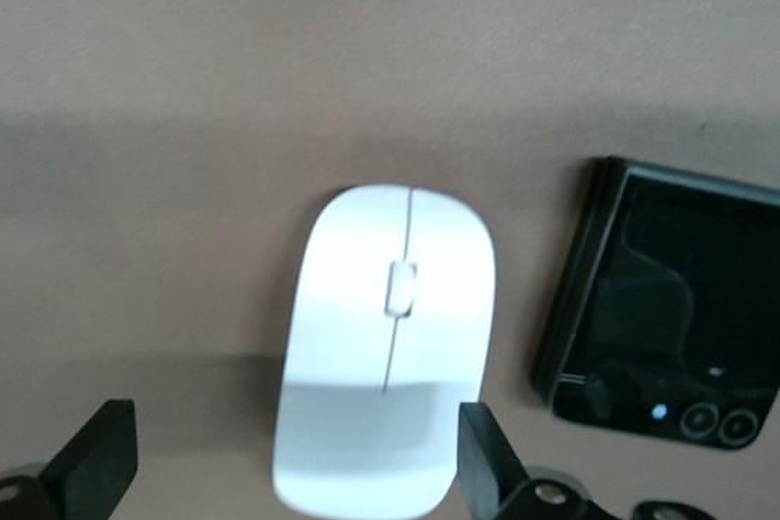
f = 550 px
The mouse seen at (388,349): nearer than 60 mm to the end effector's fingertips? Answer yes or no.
yes
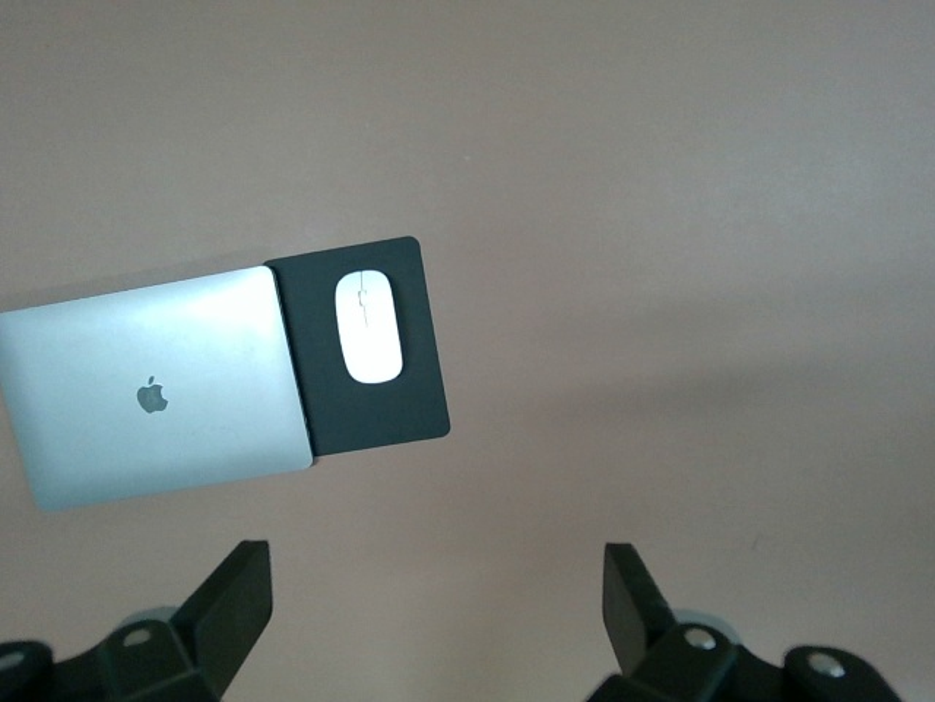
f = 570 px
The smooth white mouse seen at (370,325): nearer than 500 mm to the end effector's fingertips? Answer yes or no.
yes
